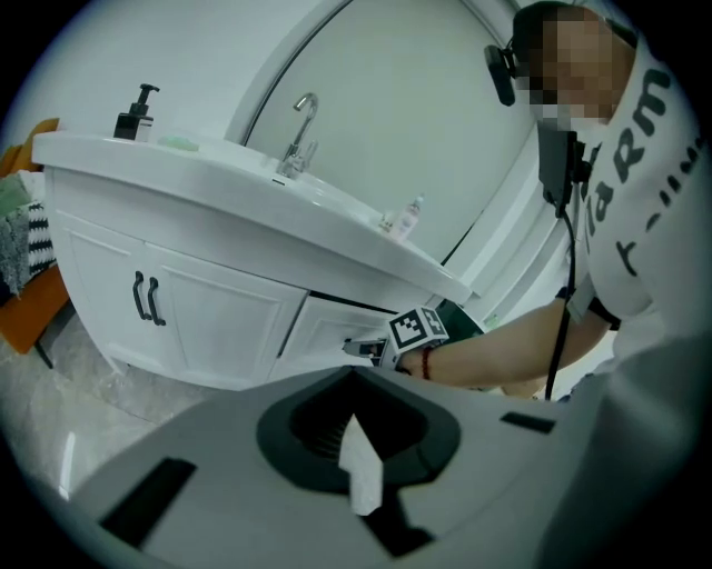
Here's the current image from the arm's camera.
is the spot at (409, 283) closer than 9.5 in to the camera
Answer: no
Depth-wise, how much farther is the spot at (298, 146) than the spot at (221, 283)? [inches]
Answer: The spot at (298, 146) sits deeper in the scene than the spot at (221, 283), by 8 in.
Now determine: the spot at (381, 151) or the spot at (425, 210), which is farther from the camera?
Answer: Of the spot at (381, 151) and the spot at (425, 210), the one with the larger depth is the spot at (425, 210).
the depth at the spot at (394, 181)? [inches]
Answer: The spot at (394, 181) appears at a camera distance of 32 in.
